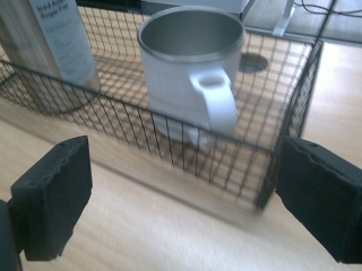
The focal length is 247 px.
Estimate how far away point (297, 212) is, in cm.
8.4
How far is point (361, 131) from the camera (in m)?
0.247
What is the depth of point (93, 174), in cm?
24.1
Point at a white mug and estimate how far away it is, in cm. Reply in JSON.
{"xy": [189, 73], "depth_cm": 18.2}
